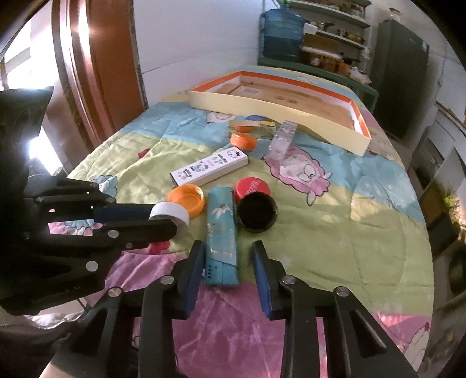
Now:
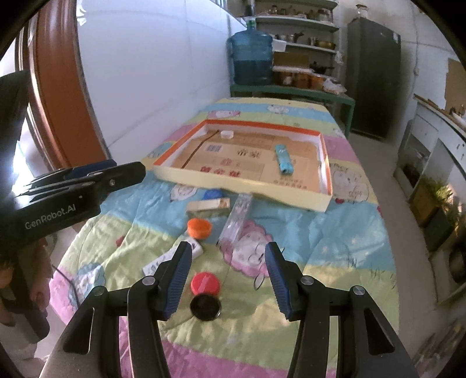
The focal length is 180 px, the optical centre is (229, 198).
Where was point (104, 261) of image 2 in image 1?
[119, 172]
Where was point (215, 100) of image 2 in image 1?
[243, 65]
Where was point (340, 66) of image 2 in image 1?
[366, 61]
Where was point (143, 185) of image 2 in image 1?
[175, 111]
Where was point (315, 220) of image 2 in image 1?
[355, 160]
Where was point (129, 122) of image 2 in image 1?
[166, 58]
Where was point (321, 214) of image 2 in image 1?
[359, 157]
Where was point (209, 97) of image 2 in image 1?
[239, 61]
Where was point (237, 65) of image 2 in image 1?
[267, 40]
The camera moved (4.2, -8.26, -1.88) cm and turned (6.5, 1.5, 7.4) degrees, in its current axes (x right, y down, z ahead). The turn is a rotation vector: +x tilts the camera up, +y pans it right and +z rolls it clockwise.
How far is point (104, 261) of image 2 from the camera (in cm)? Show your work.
In image 1: (119, 172)
Lens distortion: too large to triangulate
Depth ≈ 19.8 cm
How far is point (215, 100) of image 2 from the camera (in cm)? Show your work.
In image 1: (243, 65)
Lens distortion: too large to triangulate
Depth ≈ 78.5 cm
